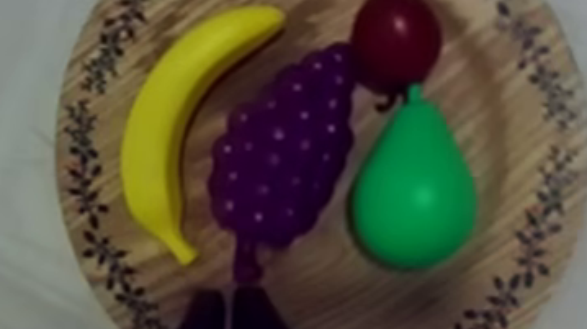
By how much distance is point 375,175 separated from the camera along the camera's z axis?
12.36 inches

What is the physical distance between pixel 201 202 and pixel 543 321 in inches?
8.71

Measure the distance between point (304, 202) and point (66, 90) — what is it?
0.583 feet

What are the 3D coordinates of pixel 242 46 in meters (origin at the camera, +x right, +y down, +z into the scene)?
(-0.028, -0.067, 0.356)

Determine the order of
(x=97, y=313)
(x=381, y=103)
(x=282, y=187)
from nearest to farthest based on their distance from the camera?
(x=282, y=187) → (x=381, y=103) → (x=97, y=313)

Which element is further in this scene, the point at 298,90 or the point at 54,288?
the point at 54,288

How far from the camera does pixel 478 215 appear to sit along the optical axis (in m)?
0.354

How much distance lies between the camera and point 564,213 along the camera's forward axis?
339 mm

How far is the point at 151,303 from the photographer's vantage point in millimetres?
381

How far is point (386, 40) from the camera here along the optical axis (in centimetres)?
32.3

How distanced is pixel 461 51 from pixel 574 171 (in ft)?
0.312

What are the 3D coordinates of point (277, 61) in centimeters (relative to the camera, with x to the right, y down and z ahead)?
(-0.9, -6.2, 37.8)

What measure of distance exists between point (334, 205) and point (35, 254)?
8.08 inches

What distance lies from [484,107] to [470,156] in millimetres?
30

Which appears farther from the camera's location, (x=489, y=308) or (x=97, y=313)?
(x=97, y=313)

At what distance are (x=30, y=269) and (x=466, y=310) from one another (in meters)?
0.286

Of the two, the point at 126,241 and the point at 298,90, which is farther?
the point at 126,241

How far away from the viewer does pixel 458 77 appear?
14.15 inches

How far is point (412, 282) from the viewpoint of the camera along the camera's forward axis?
0.361 m

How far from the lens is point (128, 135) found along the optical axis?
35.4 centimetres

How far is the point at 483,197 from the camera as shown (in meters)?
0.354

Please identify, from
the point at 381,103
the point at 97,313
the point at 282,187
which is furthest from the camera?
the point at 97,313

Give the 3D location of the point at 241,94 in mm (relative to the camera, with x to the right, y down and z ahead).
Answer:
(-31, -43, 382)
